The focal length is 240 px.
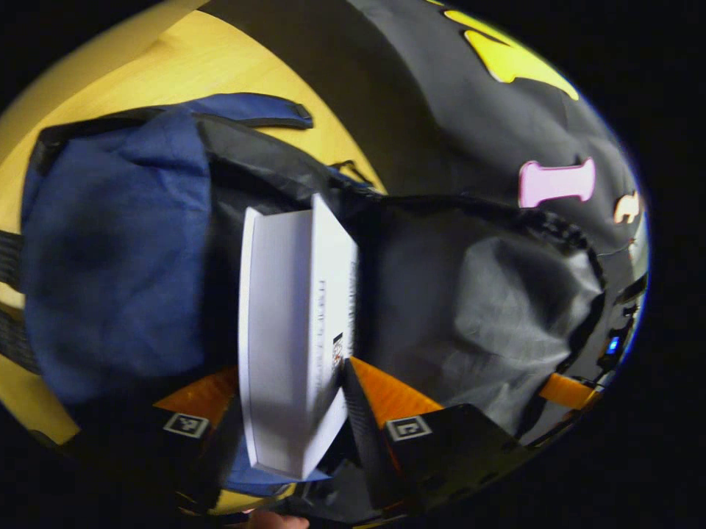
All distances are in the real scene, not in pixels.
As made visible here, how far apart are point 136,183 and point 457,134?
1.600ft

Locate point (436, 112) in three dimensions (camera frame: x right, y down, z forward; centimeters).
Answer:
(17.0, -30.9, 31.7)

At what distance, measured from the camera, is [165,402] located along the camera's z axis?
54mm

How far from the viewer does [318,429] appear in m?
0.088

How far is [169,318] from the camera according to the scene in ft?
0.266

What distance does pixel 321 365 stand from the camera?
9.1cm

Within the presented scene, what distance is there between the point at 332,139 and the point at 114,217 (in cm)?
35.9

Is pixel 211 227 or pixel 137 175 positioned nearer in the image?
pixel 137 175

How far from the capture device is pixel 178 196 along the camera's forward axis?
84 millimetres

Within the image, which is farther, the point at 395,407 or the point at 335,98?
the point at 335,98

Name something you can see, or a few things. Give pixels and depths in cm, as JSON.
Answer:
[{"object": "blue schoolbag", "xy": [112, 257], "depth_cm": 5.5}, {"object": "white book", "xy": [292, 323], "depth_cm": 8.5}]

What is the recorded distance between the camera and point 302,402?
0.081 m

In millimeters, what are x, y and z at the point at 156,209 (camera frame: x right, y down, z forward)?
(-86, -29, 74)

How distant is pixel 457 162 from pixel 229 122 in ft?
1.547

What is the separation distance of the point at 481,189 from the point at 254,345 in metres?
0.597

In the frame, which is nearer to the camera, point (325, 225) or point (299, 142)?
point (325, 225)

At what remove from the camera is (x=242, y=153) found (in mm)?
110

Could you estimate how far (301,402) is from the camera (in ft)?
0.265
